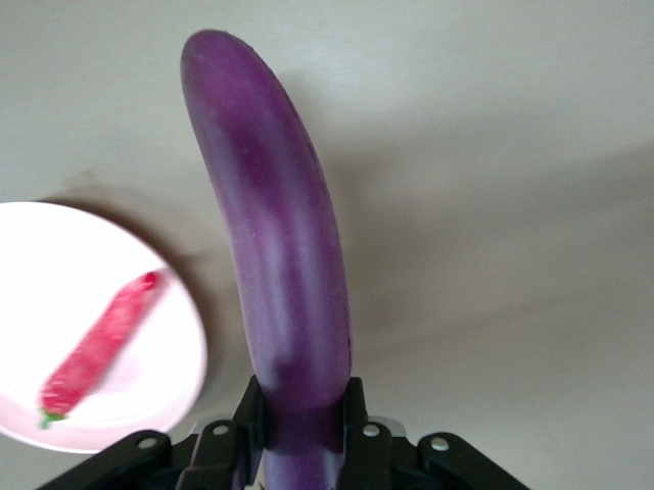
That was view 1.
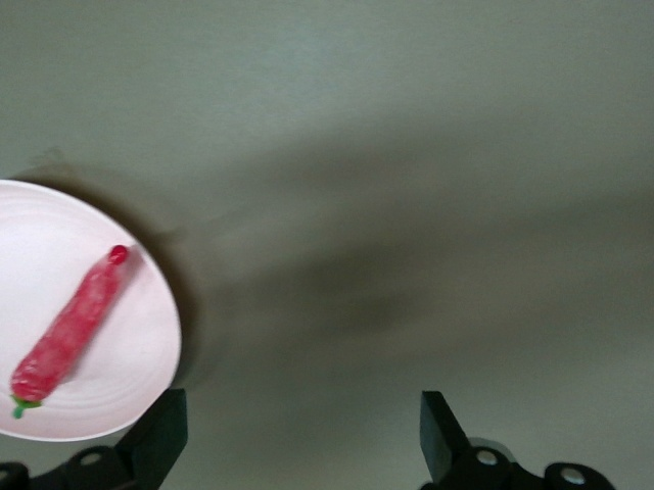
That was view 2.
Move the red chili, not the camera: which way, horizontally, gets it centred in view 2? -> right
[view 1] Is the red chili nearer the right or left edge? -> left
